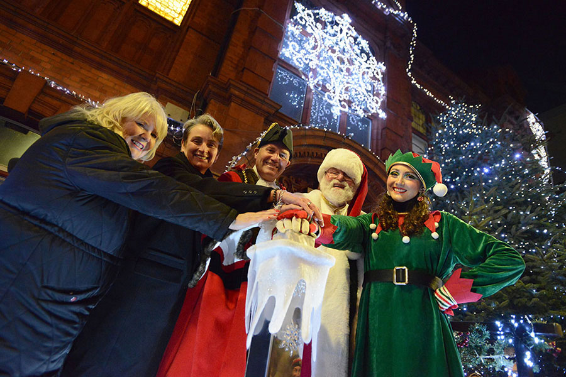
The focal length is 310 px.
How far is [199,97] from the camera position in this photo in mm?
6070

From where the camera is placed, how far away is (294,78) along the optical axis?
7.27 metres

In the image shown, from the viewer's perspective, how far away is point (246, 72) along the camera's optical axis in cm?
605

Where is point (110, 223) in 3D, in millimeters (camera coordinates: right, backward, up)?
(-714, -1306, -145)

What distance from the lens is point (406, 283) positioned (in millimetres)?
1781

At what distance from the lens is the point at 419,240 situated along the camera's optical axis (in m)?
1.93

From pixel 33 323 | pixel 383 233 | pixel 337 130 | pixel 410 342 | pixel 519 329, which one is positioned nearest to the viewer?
pixel 33 323

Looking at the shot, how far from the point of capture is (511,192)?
5543mm

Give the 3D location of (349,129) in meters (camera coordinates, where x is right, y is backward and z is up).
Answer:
(1.67, -7.83, 1.48)

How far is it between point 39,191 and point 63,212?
0.11 metres

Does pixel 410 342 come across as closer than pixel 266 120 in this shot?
Yes

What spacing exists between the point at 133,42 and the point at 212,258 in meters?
5.97

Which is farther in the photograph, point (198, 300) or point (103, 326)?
point (198, 300)

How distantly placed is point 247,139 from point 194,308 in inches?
151

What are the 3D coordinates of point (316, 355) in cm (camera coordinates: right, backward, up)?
(19, -176, -94)

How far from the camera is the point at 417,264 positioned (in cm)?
186

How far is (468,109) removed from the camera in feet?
25.0

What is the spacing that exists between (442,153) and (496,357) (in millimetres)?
4326

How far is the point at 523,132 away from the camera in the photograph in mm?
7242

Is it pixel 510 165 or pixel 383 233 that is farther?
pixel 510 165

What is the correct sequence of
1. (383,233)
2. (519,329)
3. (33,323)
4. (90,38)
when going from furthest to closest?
(90,38)
(519,329)
(383,233)
(33,323)

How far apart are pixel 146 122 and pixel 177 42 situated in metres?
5.79

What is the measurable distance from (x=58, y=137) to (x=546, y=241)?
244 inches
